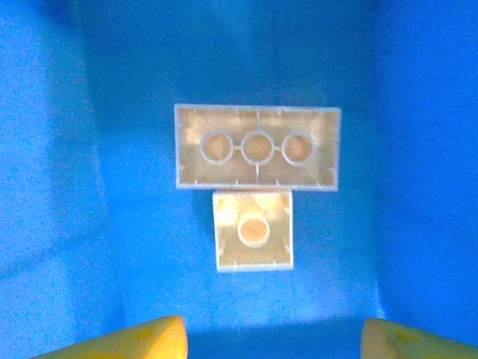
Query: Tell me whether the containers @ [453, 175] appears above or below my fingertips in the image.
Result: Above.
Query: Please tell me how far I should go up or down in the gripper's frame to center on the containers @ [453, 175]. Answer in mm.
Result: 37mm up.
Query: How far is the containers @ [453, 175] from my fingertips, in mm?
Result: 69mm.
